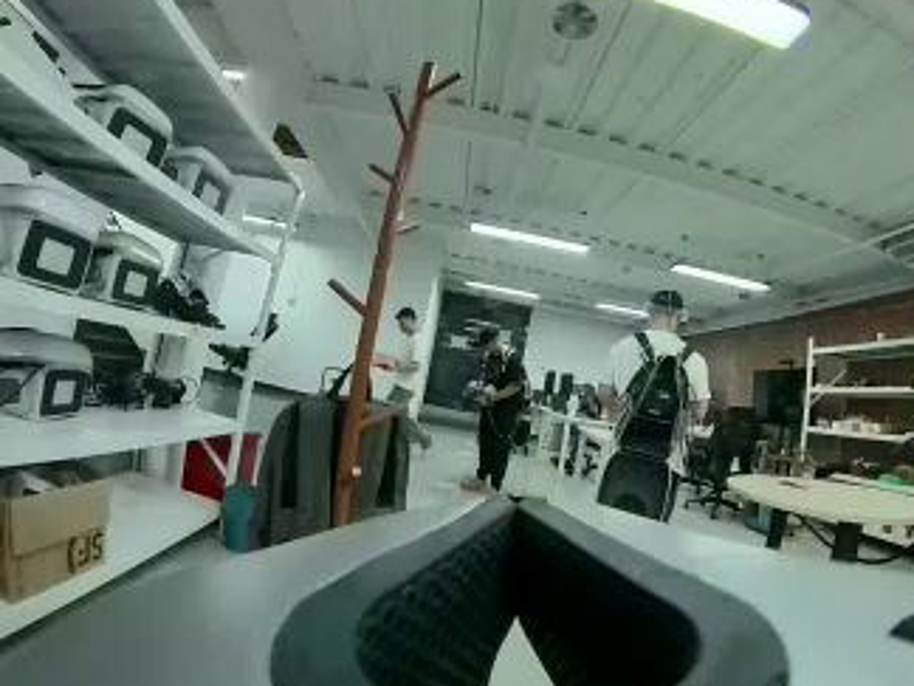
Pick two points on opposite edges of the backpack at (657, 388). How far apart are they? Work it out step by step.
Real size ≈ 39.1 cm
Opposite edges: (646, 447), (664, 356)
Size in the image = sqrt((664 - 646)^2 + (447 - 356)^2) = 93 px
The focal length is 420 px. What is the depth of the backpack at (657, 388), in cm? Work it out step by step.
Depth = focal length * real size / size in the image = 420 * 39.1 / 93 = 176.6 cm
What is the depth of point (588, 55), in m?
2.12
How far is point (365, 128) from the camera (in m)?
3.27
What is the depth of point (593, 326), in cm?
564.7
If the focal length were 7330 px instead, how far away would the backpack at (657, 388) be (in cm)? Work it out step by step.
Depth = focal length * real size / size in the image = 7330 * 39.1 / 93 = 3081.8 cm
